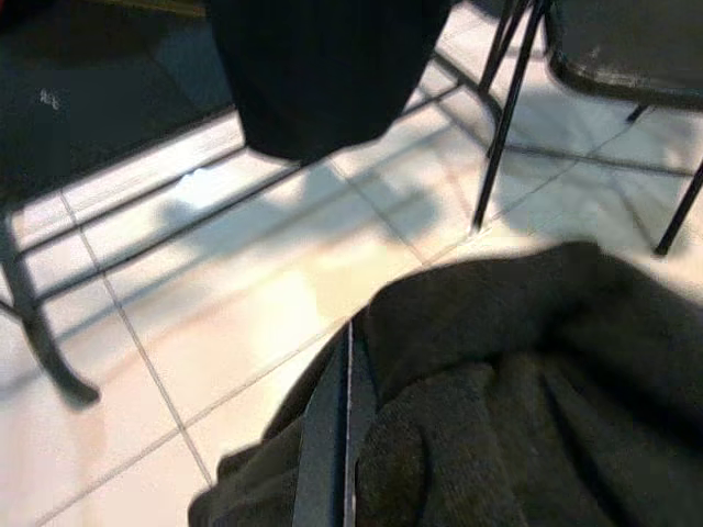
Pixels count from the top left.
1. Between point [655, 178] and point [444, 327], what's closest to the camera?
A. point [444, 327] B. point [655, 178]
A. point [444, 327]
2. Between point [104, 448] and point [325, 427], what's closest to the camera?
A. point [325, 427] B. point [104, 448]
A. point [325, 427]
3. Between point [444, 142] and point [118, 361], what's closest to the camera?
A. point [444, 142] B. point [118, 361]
B. point [118, 361]
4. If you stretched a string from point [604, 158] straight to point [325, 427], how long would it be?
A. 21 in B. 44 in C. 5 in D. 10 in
B. 44 in
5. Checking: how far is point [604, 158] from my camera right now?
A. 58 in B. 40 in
B. 40 in
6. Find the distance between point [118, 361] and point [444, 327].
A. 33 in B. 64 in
A. 33 in
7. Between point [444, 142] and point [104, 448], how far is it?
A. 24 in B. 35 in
B. 35 in
